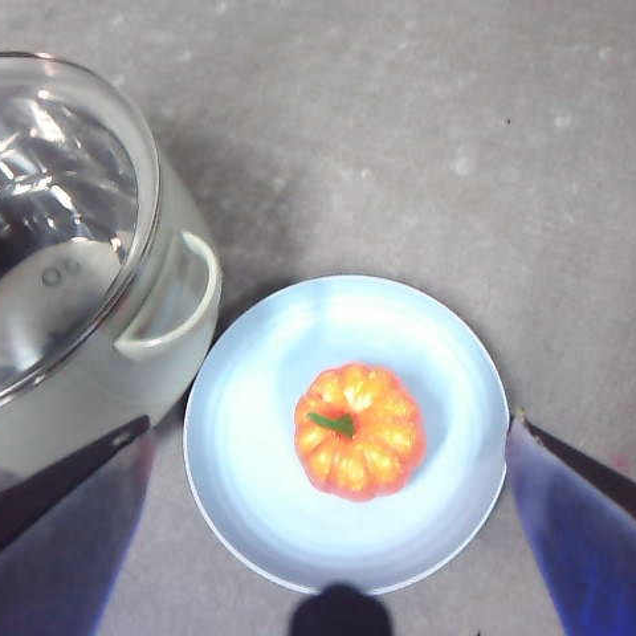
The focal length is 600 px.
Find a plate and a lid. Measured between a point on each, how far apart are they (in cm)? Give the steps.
Plate: pixel (308, 537), depth ≈ 36.2 cm
Lid: pixel (24, 225), depth ≈ 43.5 cm
Difference across the image ≈ 28.8 cm
Depth difference = 43.5 - 36.2 = 7.3 cm
Distance = sqrt(difference across the image^2 + depth difference^2) = sqrt(28.8^2 + 7.3^2) = 29.7 cm
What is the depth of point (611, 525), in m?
0.092
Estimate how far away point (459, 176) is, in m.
0.462
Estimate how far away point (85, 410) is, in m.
0.315
